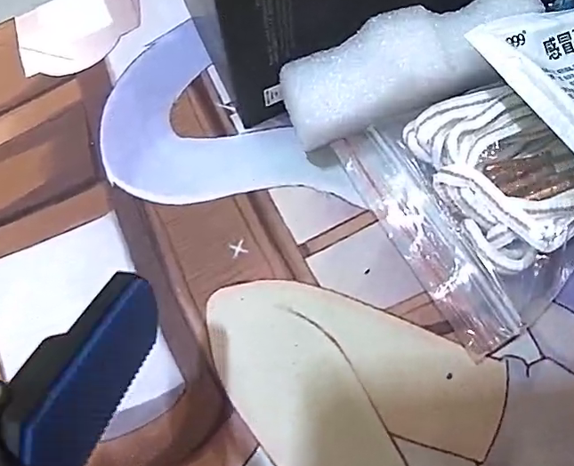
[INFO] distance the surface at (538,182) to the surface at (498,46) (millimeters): 43
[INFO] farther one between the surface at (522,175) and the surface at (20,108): surface at (20,108)
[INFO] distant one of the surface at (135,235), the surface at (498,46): surface at (135,235)
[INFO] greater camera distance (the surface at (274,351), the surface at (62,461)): surface at (274,351)
